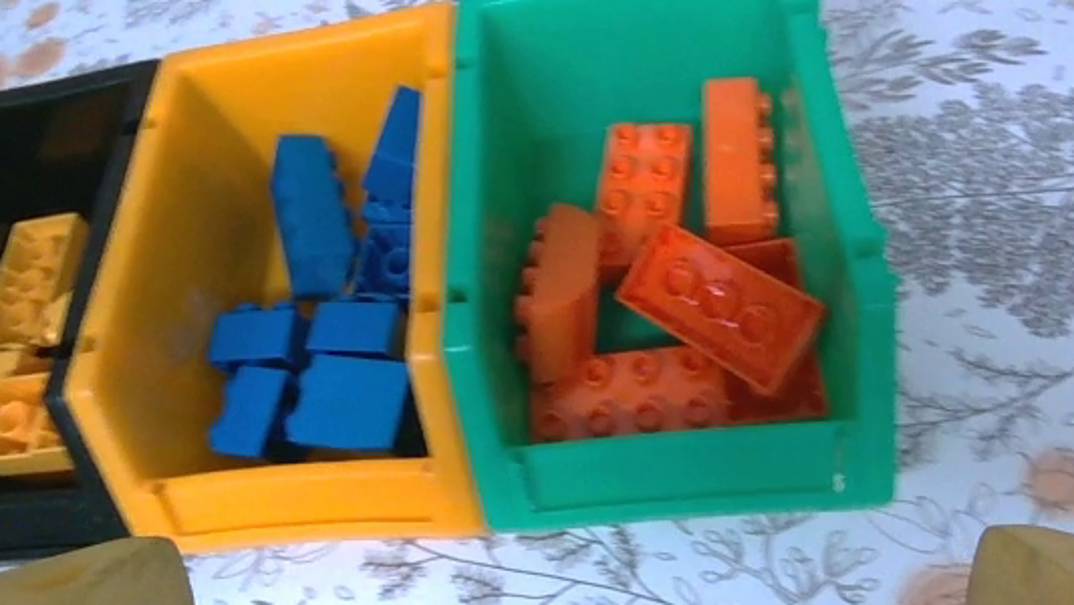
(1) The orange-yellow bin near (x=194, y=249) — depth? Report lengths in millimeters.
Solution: 292 mm
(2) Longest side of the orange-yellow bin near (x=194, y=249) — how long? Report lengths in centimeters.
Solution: 18.1 cm
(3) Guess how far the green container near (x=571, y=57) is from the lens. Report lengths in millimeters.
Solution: 297 mm
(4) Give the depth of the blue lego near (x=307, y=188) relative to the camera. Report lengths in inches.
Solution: 12.4 in
